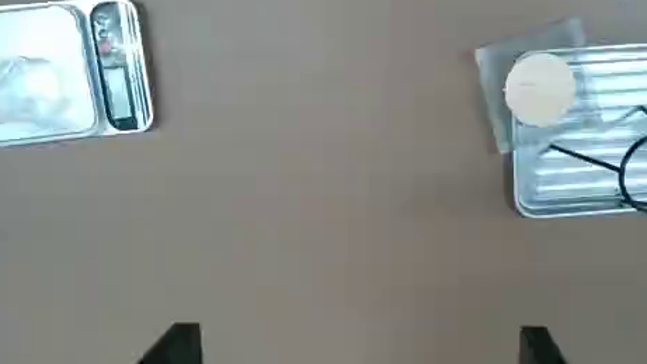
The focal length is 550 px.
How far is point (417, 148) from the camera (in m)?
0.645
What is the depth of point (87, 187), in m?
0.638
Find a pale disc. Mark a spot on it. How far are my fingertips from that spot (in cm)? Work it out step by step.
Where the fingertips would meet: at (363, 335), depth ≈ 15.6 cm
Pale disc: at (541, 89), depth ≈ 62.5 cm
Ahead = object depth − fingertip depth = 62.5 − 15.6 = 46.9 cm
Right of the fingertips ≈ 17.9 cm
Down from the fingertips ≈ -13.0 cm
Distance = √(ahead² + right² + down²) = √(46.9² + 17.9² + (-13.0)²) = 51.9 cm
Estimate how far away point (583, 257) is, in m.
0.678
